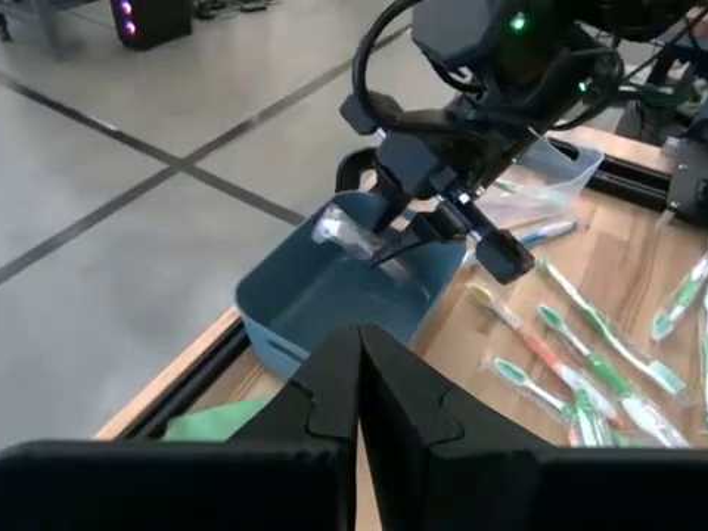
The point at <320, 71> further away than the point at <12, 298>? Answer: Yes
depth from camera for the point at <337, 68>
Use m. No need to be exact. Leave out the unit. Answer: 3.0
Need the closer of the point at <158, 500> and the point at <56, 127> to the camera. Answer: point at <158, 500>
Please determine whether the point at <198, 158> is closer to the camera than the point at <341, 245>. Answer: No
